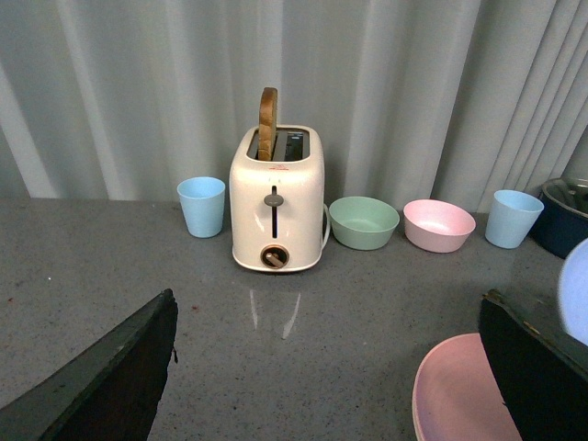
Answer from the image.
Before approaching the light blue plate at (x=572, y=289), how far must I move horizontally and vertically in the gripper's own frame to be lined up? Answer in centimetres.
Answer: right by 24 centimetres, down by 15 centimetres
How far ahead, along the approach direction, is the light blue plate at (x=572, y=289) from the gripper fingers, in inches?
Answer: 7 inches
